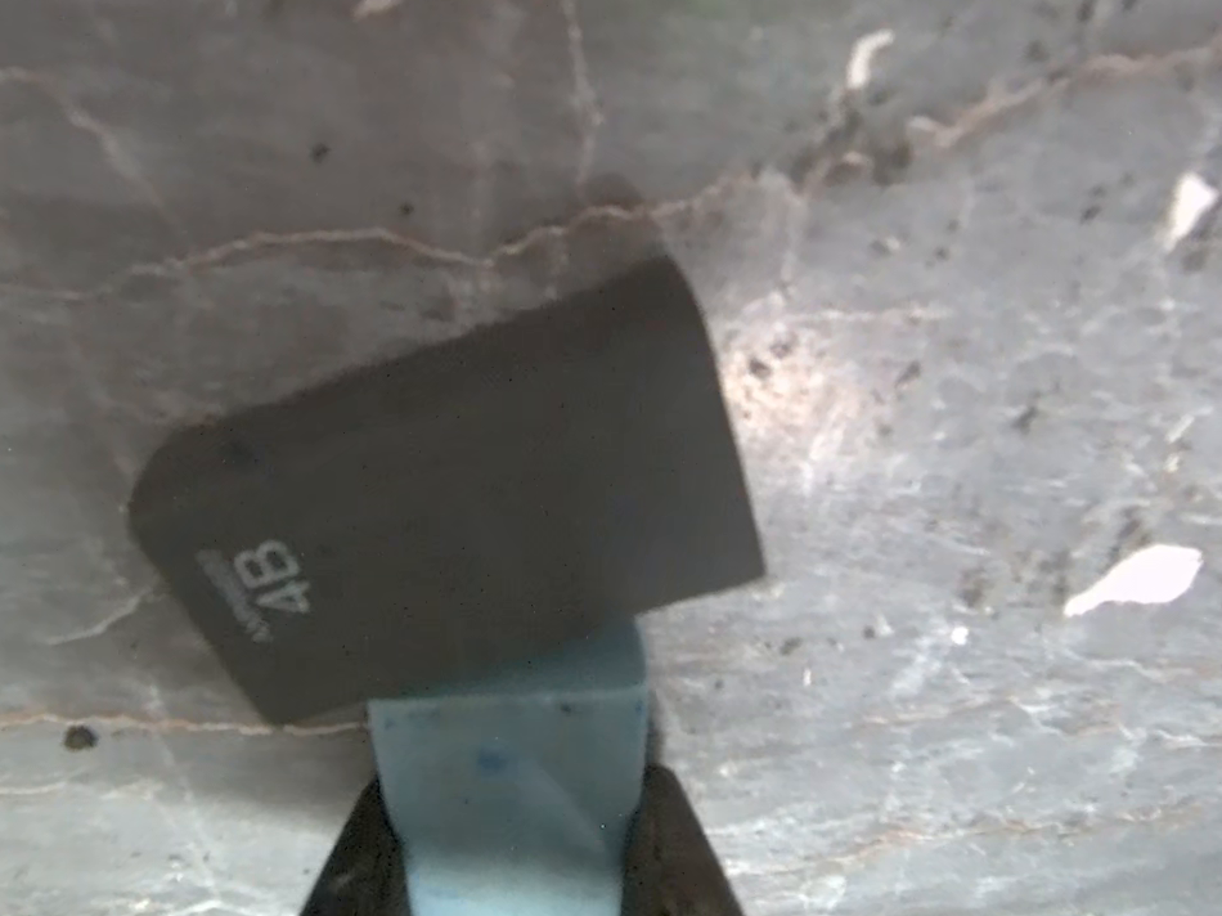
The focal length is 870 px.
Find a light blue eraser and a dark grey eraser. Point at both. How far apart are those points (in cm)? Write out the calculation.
Light blue eraser: at (511, 746), depth ≈ 7.6 cm
Dark grey eraser: at (449, 493), depth ≈ 6.3 cm
Difference in the image plane ≈ 2.4 cm
Depth difference = 7.6 - 6.3 = 1.3 cm
Straight-line distance = sqrt(difference in the image plane^2 + depth difference^2) = sqrt(2.4^2 + 1.3^2) = 2.7 cm
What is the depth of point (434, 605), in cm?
6.8
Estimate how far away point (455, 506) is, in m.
0.063
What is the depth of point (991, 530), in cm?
8.1
